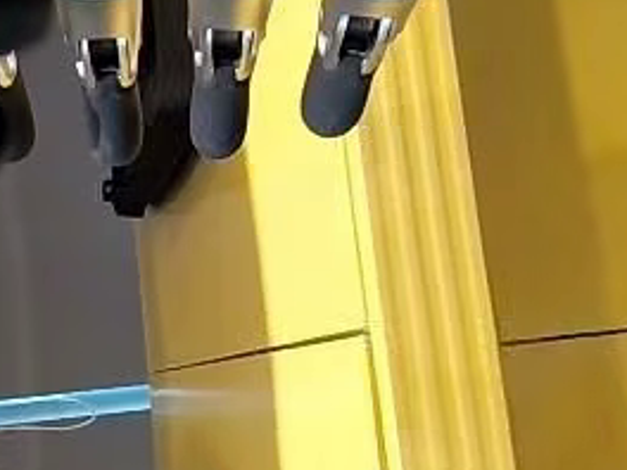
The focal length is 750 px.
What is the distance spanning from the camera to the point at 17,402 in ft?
2.48

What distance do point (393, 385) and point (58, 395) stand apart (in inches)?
25.22

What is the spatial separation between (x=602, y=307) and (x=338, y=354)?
12.55 inches

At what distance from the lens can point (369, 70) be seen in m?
0.14

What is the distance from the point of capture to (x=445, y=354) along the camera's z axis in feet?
0.73

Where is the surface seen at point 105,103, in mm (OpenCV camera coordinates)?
(-47, -30, 166)

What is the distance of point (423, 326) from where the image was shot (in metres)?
0.22

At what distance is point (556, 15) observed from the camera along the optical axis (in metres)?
0.53

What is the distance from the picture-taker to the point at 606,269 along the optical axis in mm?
507

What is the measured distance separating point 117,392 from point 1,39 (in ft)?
2.55

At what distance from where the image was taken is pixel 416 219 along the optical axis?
227 mm

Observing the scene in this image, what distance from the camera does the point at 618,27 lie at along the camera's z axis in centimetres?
49.2

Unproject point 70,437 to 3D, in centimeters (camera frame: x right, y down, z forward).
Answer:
(-26.2, 22.1, 77.2)

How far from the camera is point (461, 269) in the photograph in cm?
23.0

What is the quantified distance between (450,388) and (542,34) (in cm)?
38.0

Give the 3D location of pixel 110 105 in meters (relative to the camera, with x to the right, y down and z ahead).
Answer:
(-0.046, -0.030, 0.167)

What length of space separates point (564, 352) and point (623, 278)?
0.07 meters
